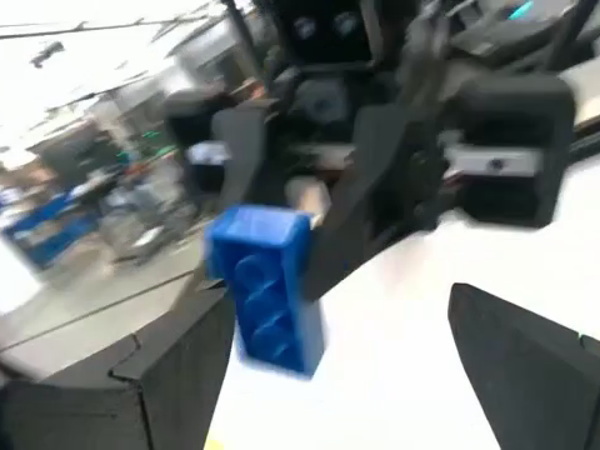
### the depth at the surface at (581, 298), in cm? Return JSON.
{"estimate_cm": 34.3}

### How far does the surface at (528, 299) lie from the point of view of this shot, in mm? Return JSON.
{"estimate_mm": 373}

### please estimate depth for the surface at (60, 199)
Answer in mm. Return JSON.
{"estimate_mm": 4426}

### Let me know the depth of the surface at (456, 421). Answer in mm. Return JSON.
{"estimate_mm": 309}

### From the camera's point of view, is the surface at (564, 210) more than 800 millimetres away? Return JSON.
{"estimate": false}

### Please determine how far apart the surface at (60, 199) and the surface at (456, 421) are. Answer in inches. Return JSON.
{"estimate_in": 195.1}

